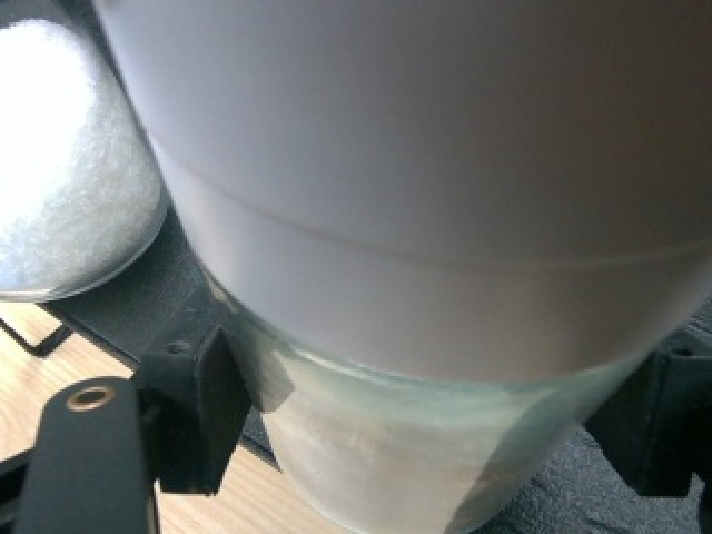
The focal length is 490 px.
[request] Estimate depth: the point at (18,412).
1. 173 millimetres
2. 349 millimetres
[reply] 2.
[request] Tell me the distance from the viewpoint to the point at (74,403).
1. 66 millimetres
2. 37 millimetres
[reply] 1.
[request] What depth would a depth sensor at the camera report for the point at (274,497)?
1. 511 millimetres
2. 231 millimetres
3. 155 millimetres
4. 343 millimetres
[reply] 4.
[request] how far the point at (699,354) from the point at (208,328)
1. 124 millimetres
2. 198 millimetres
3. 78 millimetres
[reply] 3.
